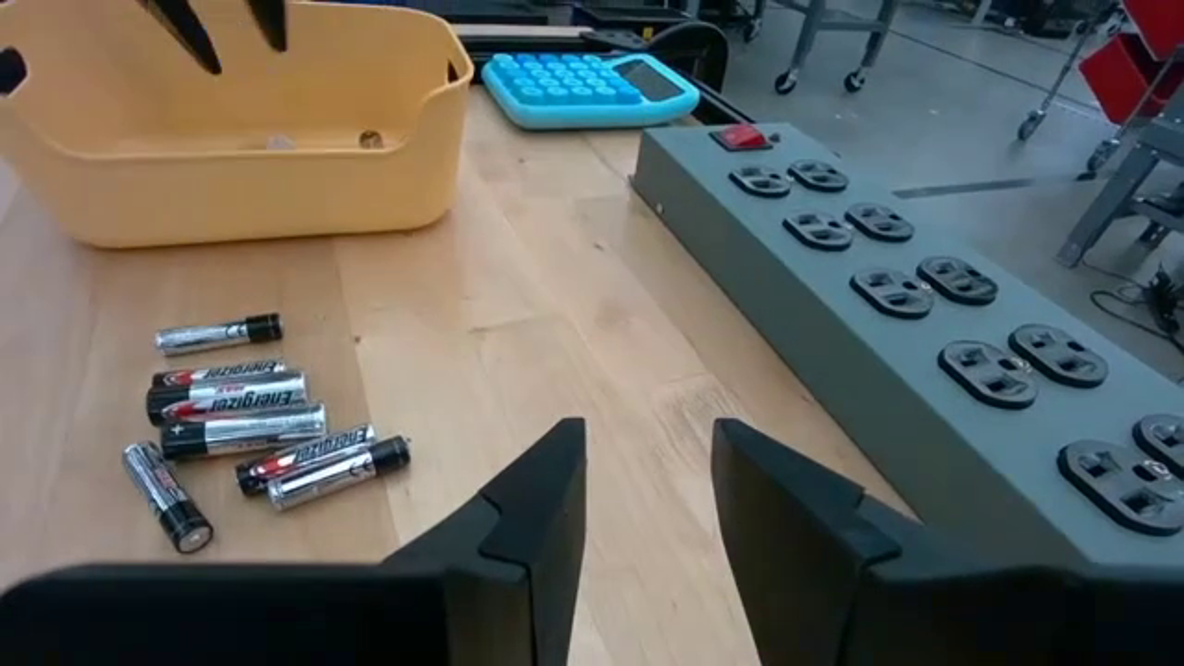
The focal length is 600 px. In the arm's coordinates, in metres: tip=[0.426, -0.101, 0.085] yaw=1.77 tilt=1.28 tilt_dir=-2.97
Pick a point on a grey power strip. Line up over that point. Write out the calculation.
Grey power strip: at (964, 452)
Where the gripper would land: (605, 664)
Gap right in the image ~ 0.113 m
Gap up in the image ~ 0.054 m
Image right, in the arm's axes = (cos(yaw), sin(yaw)) = (cos(1.77), sin(1.77)) = (-0.198, 0.980)
Image up, in the arm's axes = (-sin(yaw), cos(yaw)) = (-0.980, -0.198)
Move = gap right * image right + gap up * image up = 0.113 * (-0.198, 0.980) + 0.054 * (-0.980, -0.198) = (-0.075, 0.100) m
Target = tip + move = (0.426, -0.101) + (-0.075, 0.100) = (0.351, -0.001) m
Distance to move = sqrt((-0.075)**2 + 0.100**2) = 0.125 m
Lined up before the move (within 0.02 m)? 0.125 >= 0.02, so no
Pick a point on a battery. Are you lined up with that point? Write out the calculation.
Battery: at (187, 526)
Where the gripper would land: (605, 664)
Gap right in the image ~ -0.122 m
Gap up in the image ~ 0.027 m
Image right, in the arm's axes = (cos(yaw), sin(yaw)) = (cos(1.77), sin(1.77)) = (-0.198, 0.980)
Image up, in the arm's axes = (-sin(yaw), cos(yaw)) = (-0.980, -0.198)
Move = gap right * image right + gap up * image up = -0.122 * (-0.198, 0.980) + 0.027 * (-0.980, -0.198) = (-0.002, -0.125) m
Target = tip + move = (0.426, -0.101) + (-0.002, -0.125) = (0.424, -0.226) m
Distance to move = sqrt((-0.002)**2 + (-0.125)**2) = 0.125 m
Lined up (within 0.02 m)? 0.125 >= 0.02, so no
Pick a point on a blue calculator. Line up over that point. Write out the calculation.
Blue calculator: at (574, 91)
Where the gripper would land: (605, 664)
Gap right in the image ~ -0.024 m
Gap up in the image ~ 0.371 m
Image right, in the arm's axes = (cos(yaw), sin(yaw)) = (cos(1.77), sin(1.77)) = (-0.198, 0.980)
Image up, in the arm's axes = (-sin(yaw), cos(yaw)) = (-0.980, -0.198)
Move = gap right * image right + gap up * image up = -0.024 * (-0.198, 0.980) + 0.371 * (-0.980, -0.198) = (-0.359, -0.097) m
Target = tip + move = (0.426, -0.101) + (-0.359, -0.097) = (0.067, -0.198) m
Distance to move = sqrt((-0.359)**2 + (-0.097)**2) = 0.372 m
Lined up before the move (within 0.02 m)? 0.372 >= 0.02, so no
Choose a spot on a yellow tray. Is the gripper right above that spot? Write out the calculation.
Yellow tray: at (171, 156)
Where the gripper would land: (605, 664)
Gap right in the image ~ -0.184 m
Gap up in the image ~ 0.162 m
Image right, in the arm's axes = (cos(yaw), sin(yaw)) = (cos(1.77), sin(1.77)) = (-0.198, 0.980)
Image up, in the arm's axes = (-sin(yaw), cos(yaw)) = (-0.980, -0.198)
Move = gap right * image right + gap up * image up = -0.184 * (-0.198, 0.980) + 0.162 * (-0.980, -0.198) = (-0.122, -0.212) m
Target = tip + move = (0.426, -0.101) + (-0.122, -0.212) = (0.304, -0.313) m
Distance to move = sqrt((-0.122)**2 + (-0.212)**2) = 0.245 m
Lined up (within 0.02 m)? 0.245 >= 0.02, so no
